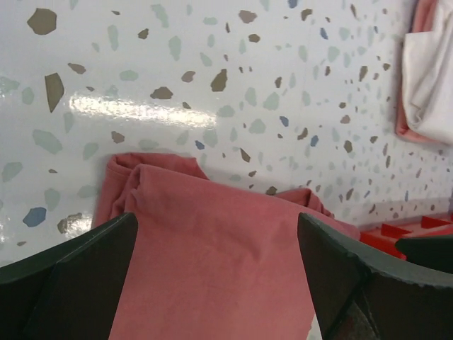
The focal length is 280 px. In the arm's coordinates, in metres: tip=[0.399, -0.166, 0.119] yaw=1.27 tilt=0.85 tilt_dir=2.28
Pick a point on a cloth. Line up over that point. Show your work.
Cloth: at (216, 273)
Where the gripper would land: (171, 192)
Gap right in the picture: about 0.043 m
Gap up in the picture: about -0.081 m
Picture right, in the arm's axes = (cos(yaw), sin(yaw)) = (cos(1.27), sin(1.27)) = (0.296, 0.955)
Picture up, in the arm's axes = (-sin(yaw), cos(yaw)) = (-0.955, 0.296)
Move = gap right * picture right + gap up * picture up = 0.043 * (0.296, 0.955) + (-0.081) * (-0.955, 0.296) = (0.090, 0.017) m
New position = tip + move = (0.399, -0.166) + (0.090, 0.017) = (0.489, -0.149) m
Length of the move = sqrt(0.090^2 + 0.017^2) = 0.092 m
Already lined up (within 0.02 m)? 0.092 >= 0.02, so no
